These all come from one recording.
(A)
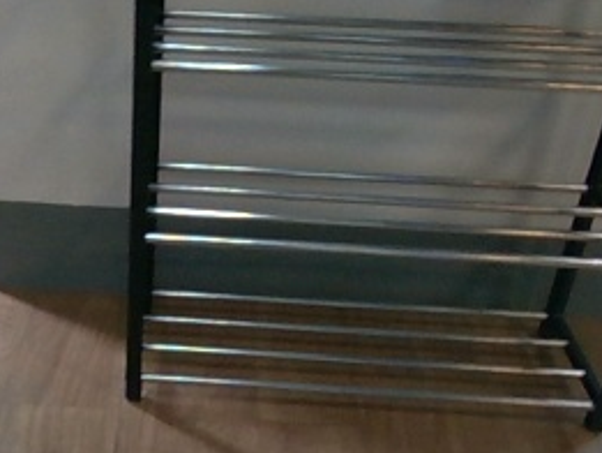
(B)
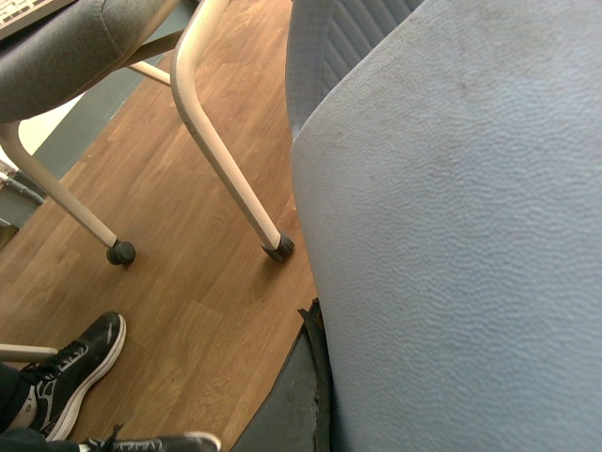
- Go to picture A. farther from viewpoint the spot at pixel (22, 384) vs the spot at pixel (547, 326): the spot at pixel (547, 326)
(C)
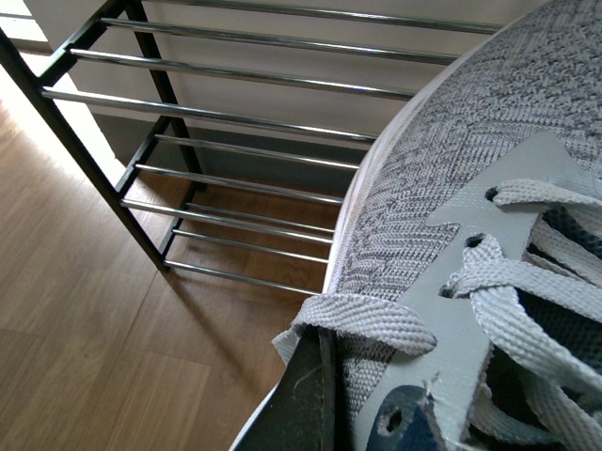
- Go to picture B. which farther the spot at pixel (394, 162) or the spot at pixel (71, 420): the spot at pixel (71, 420)
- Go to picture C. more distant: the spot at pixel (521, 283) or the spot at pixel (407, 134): the spot at pixel (407, 134)
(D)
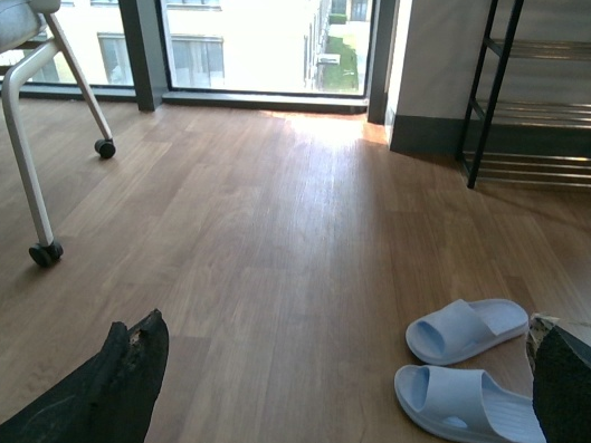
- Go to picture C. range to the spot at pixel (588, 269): 0.08 m
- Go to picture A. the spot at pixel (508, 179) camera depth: 1.19 m
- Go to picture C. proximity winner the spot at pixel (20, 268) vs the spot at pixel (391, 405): the spot at pixel (391, 405)
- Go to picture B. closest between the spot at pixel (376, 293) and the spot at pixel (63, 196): the spot at pixel (376, 293)
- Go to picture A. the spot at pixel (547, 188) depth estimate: 1.17 m
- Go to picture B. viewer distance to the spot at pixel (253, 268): 0.76 m
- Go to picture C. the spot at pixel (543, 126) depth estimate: 0.09 m
